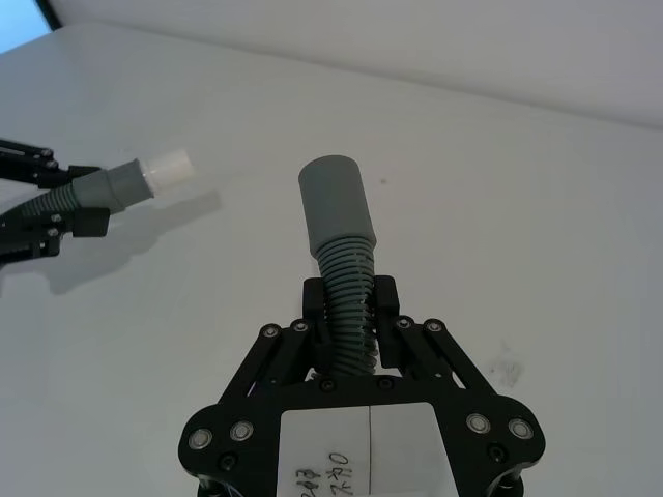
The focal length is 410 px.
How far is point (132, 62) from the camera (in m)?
0.431
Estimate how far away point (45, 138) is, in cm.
36.8
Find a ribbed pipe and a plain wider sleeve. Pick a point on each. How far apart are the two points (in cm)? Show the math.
Ribbed pipe: pixel (351, 281), depth ≈ 16.6 cm
Plain wider sleeve: pixel (334, 202), depth ≈ 17.5 cm
Difference in the image plane ≈ 3.4 cm
Depth difference = 17.5 − 16.6 = 0.9 cm
Distance = √(difference in the image plane² + depth difference²) = √(3.4² + 0.9²) = 3.5 cm
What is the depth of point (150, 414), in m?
0.224
